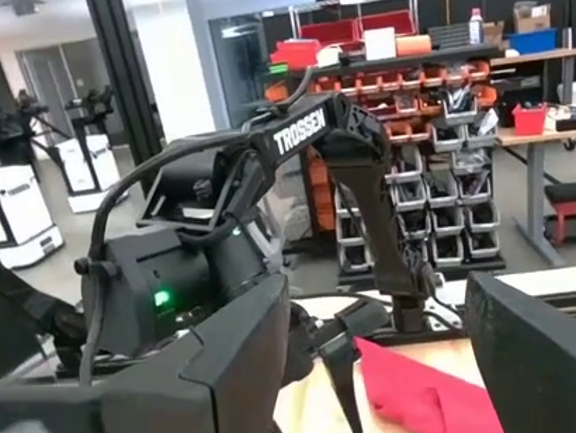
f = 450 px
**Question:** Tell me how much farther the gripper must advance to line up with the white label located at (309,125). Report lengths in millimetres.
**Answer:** Approx. 349 mm.

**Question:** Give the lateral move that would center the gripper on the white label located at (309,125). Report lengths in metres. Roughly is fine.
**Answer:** Around 0.03 m to the left.

